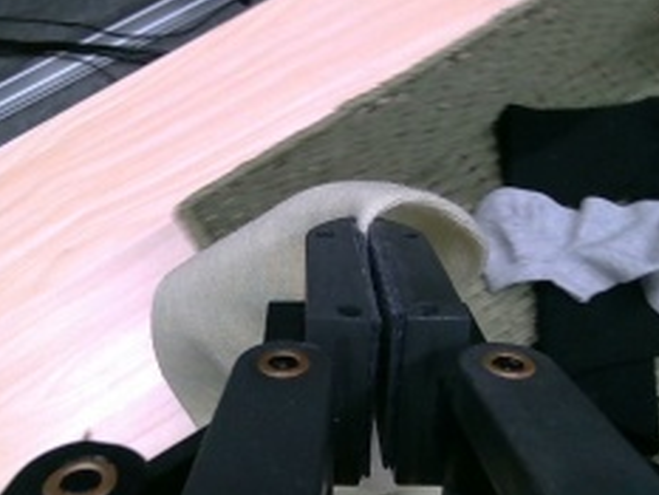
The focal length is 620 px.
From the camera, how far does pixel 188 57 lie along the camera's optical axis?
46.8 centimetres

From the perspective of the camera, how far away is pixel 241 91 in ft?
1.49

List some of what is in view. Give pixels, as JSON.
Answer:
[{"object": "sock", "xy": [236, 295]}]

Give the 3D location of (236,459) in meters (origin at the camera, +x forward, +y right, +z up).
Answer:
(0.059, -0.009, -0.021)

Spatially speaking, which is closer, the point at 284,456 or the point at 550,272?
the point at 284,456

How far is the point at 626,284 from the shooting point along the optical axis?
14.86 inches

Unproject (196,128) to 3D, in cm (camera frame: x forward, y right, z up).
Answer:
(44.4, -9.6, 8.5)

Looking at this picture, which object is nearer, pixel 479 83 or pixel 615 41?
pixel 479 83

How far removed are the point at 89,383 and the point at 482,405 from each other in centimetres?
35.6

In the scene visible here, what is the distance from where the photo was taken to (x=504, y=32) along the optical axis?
0.34 m

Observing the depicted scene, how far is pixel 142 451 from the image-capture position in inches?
14.20

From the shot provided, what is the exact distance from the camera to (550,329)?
36.8 centimetres

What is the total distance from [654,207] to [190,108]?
322 mm

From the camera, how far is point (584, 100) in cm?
44.2

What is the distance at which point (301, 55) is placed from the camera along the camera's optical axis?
18.37 inches

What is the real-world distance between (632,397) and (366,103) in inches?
8.93

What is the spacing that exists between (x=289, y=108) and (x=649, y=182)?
9.78 inches

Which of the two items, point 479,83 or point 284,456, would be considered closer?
point 284,456
